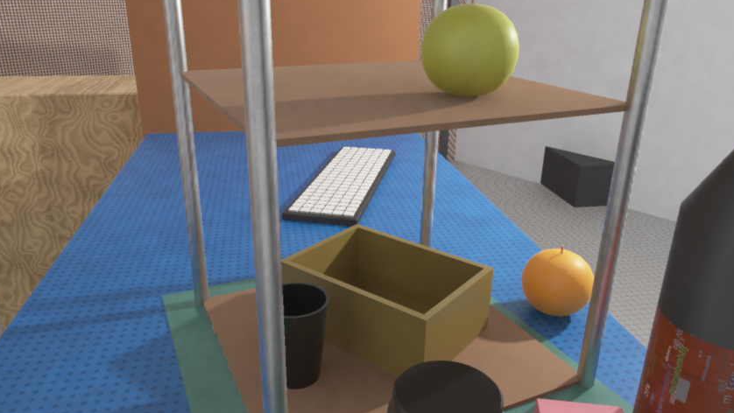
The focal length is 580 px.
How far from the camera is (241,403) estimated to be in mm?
547

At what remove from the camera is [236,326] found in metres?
0.660

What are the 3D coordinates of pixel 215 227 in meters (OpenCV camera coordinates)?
(-0.249, 0.034, 0.943)

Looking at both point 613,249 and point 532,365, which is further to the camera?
point 532,365

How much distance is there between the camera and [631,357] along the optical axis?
62.8 centimetres

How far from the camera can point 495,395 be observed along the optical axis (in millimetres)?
399

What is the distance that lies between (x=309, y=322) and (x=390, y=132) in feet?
0.722

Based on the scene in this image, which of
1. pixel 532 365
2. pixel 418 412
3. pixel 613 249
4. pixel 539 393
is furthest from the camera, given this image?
pixel 532 365

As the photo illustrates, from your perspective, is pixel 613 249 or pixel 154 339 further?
pixel 154 339

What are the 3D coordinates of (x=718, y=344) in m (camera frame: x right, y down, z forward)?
(0.231, 0.091, 0.378)

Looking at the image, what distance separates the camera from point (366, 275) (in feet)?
2.471

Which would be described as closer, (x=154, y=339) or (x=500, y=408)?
(x=500, y=408)

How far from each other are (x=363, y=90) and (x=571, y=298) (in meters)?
0.351

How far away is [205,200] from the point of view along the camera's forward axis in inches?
41.56

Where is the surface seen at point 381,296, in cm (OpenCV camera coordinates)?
(1.8, 11.3, 72.4)

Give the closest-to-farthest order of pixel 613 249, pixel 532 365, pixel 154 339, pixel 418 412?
1. pixel 418 412
2. pixel 613 249
3. pixel 532 365
4. pixel 154 339

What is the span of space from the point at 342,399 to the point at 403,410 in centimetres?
17.6

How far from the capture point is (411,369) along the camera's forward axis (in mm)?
425

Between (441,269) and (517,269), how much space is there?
191 millimetres

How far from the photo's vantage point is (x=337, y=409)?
0.533 meters

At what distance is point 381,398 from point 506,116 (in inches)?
11.50

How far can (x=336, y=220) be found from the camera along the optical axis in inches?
37.58

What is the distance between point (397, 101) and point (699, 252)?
24.5cm
